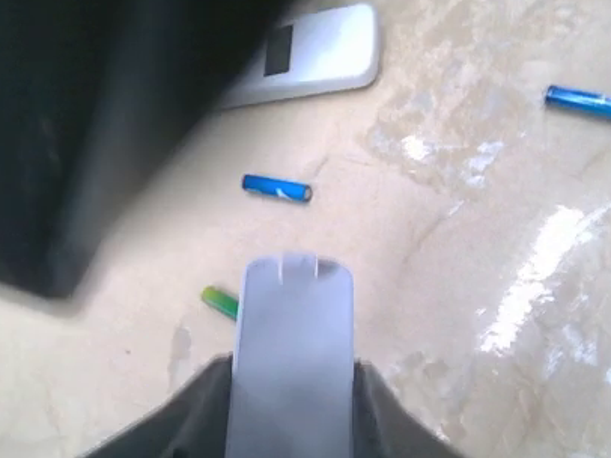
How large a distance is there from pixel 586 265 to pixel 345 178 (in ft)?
0.45

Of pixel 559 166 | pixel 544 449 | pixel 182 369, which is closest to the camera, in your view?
pixel 544 449

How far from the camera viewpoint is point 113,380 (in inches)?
13.46

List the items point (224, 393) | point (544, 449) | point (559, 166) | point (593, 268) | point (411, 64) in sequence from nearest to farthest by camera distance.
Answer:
1. point (224, 393)
2. point (544, 449)
3. point (593, 268)
4. point (559, 166)
5. point (411, 64)

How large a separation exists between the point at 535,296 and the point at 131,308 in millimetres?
232

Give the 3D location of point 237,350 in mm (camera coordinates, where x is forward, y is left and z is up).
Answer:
(133, 16, -28)

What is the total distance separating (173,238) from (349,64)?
0.490 ft

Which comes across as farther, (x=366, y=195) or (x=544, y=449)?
(x=366, y=195)

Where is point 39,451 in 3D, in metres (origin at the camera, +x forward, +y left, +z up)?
(0.341, 0.157, -0.131)

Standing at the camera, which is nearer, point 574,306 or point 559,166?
point 574,306

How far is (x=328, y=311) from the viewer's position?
0.455ft

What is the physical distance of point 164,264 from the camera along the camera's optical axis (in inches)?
14.24

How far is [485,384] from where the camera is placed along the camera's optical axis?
0.27 meters

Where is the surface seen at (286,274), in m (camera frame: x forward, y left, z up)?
(0.143, 0.004, -0.011)

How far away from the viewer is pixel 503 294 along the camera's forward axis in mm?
279

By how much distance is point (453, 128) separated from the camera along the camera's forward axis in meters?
0.33

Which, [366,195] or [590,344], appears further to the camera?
[366,195]

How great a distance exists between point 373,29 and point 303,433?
0.932 feet

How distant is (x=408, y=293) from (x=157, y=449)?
22.4 cm

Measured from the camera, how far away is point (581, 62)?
31.4cm

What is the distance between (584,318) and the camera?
0.857 feet

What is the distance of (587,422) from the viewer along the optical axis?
24.3cm

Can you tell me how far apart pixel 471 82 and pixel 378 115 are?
5.6cm
